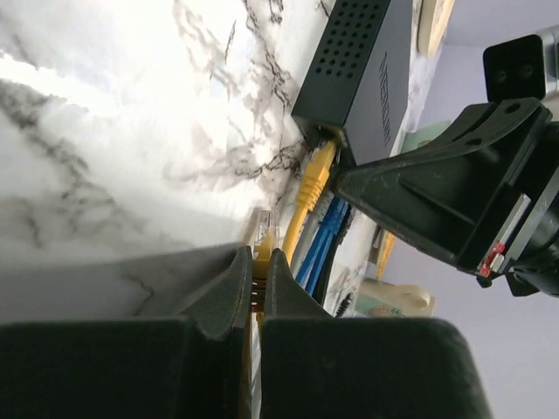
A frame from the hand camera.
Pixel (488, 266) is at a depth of 7.1 inches.
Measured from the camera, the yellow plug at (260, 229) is 5.9 inches away.
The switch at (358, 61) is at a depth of 5.8 inches.
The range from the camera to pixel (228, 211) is 5.1 inches.
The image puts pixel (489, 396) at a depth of 27.0 inches.
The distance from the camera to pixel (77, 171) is 2.8 inches.
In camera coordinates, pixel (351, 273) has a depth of 19.4 inches.
